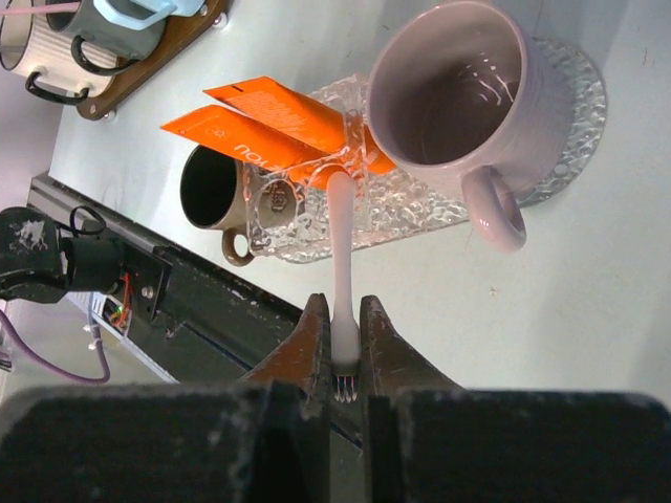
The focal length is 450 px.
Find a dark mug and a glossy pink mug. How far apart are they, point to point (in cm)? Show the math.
Dark mug: at (85, 25), depth ≈ 43.4 cm
Glossy pink mug: at (468, 91), depth ≈ 30.2 cm
Gap in the image plane ≈ 35.5 cm
Depth gap = 43.4 − 30.2 = 13.2 cm
Straight-line distance = √(gap in the image plane² + depth gap²) = √(35.5² + 13.2²) = 37.9 cm
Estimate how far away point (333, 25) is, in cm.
38.9
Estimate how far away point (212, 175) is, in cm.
35.4
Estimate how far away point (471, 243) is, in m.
0.31
